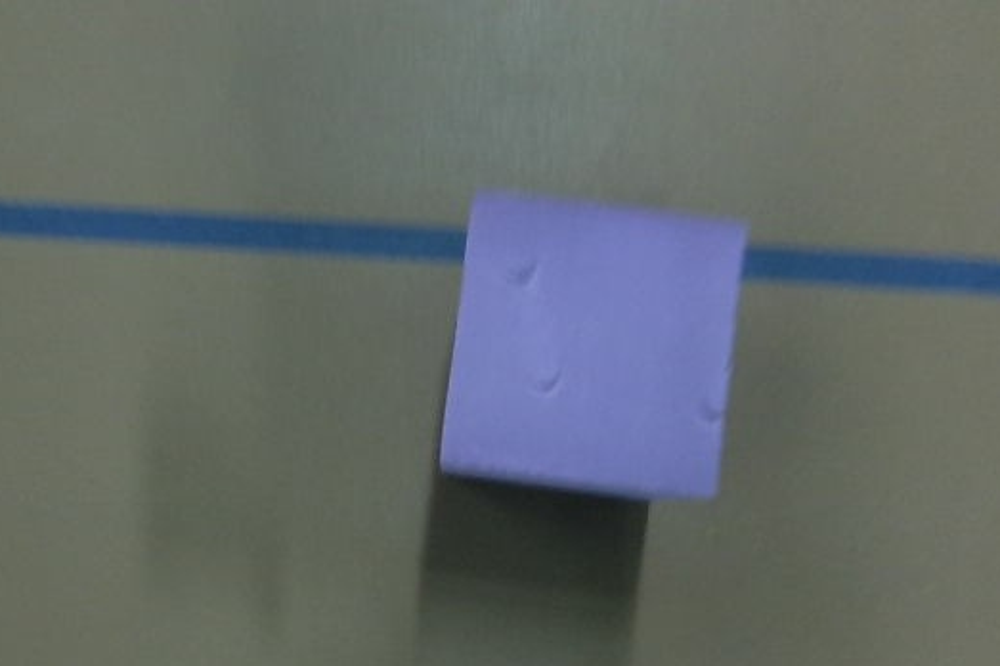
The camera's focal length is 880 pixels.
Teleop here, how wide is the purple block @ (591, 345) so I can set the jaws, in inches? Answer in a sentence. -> Width-wise, the purple block @ (591, 345) comes in at 2.6 inches.
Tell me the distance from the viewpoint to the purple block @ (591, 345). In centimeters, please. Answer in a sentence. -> Relative to the camera, the purple block @ (591, 345) sits at a depth of 21.1 centimeters.
